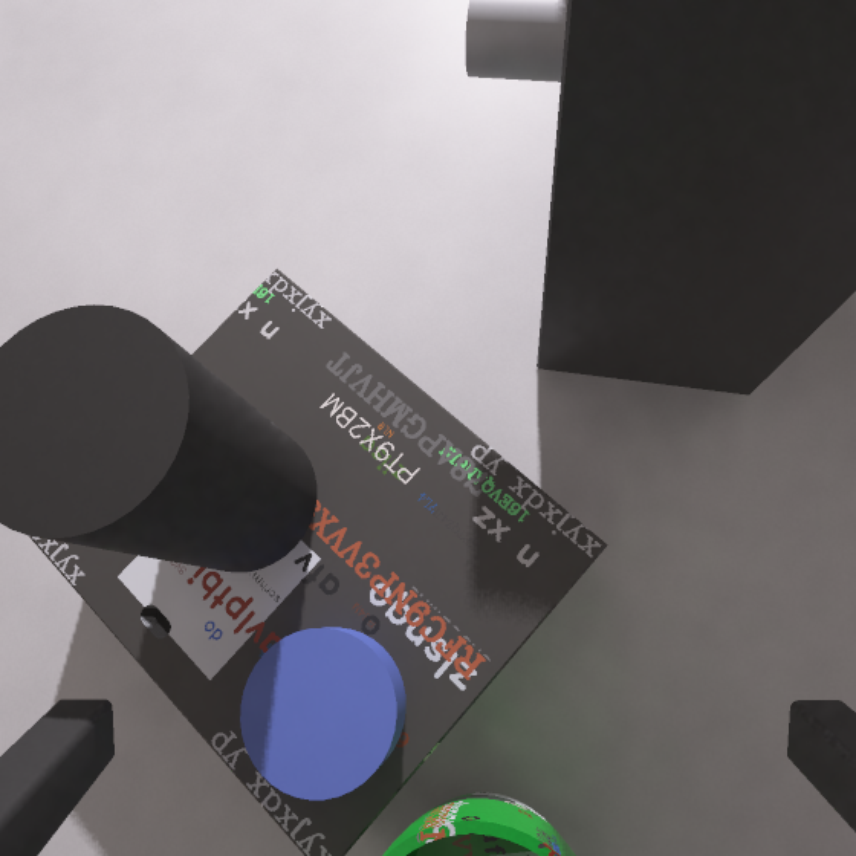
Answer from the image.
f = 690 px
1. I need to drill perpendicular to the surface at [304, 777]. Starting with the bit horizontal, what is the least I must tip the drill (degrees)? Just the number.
90
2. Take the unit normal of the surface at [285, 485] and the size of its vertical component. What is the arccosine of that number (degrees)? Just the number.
90
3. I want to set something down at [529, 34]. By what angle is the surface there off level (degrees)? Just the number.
43
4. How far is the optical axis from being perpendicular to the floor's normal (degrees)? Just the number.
73
